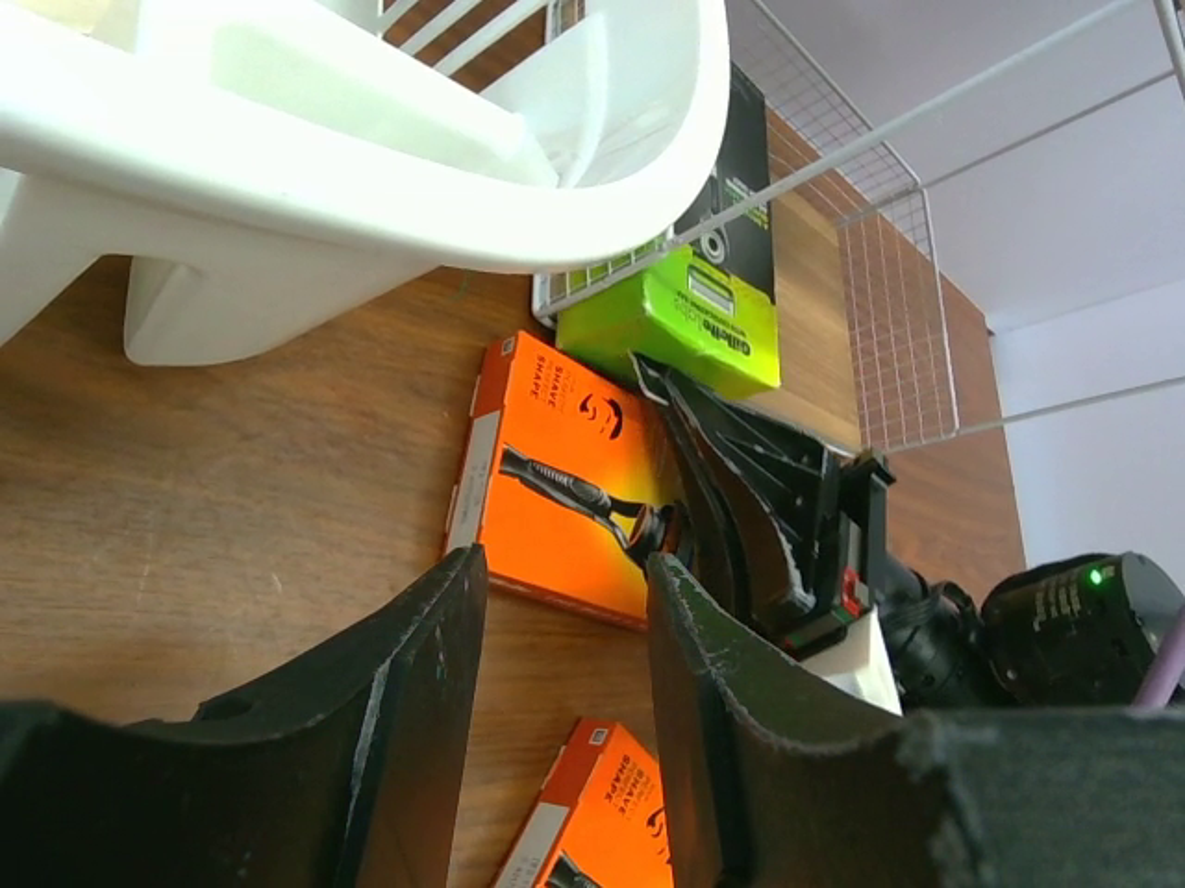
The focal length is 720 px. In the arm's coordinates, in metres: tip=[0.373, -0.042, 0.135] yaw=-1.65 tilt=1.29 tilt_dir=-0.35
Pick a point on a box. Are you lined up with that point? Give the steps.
Box: pixel (569, 476)
Where the gripper would land if it went straight down: (315, 619)
Offset right in the image ≈ 0.088 m
Offset up in the image ≈ 0.062 m
Image right, in the arm's axes = (cos(yaw), sin(yaw)) = (cos(-1.65), sin(-1.65)) = (-0.079, -0.997)
Image up, in the arm's axes = (-sin(yaw), cos(yaw)) = (0.997, -0.079)
Move = offset right × image right + offset up × image up = 0.088 × (-0.079, -0.997) + 0.062 × (0.997, -0.079) = (0.055, -0.093) m
Goal = tip + move = (0.373, -0.042) + (0.055, -0.093) = (0.428, -0.135) m
Distance to move = √(0.055² + (-0.093)²) = 0.108 m
Lined up (within 0.02 m)? 0.108 ≥ 0.02, so no
